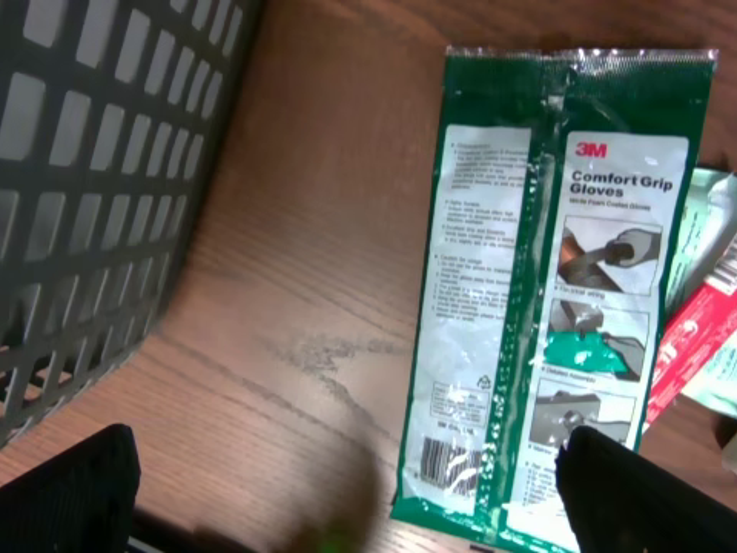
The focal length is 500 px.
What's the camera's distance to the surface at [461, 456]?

315 mm

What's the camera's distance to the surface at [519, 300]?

297 mm

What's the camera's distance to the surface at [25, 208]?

162 mm

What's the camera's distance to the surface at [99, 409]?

366 mm

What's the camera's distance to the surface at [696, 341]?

274 mm

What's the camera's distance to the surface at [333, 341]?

336 mm

